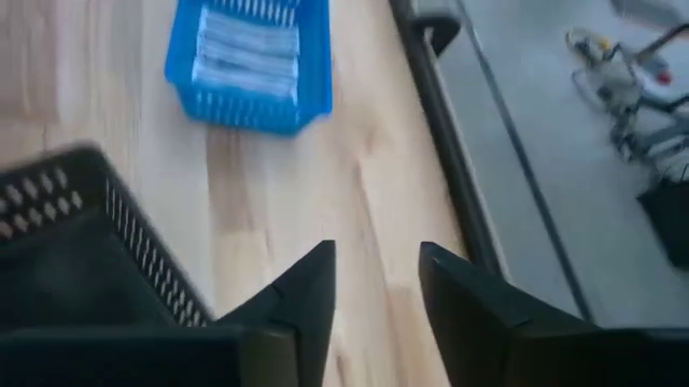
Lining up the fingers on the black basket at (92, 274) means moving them 6.5 in to the left and 2.5 in down.
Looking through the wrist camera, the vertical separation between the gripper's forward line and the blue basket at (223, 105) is 1.1 in up.
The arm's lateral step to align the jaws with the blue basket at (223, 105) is 3.9 in to the left.
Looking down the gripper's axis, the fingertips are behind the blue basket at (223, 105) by 6.4 in.
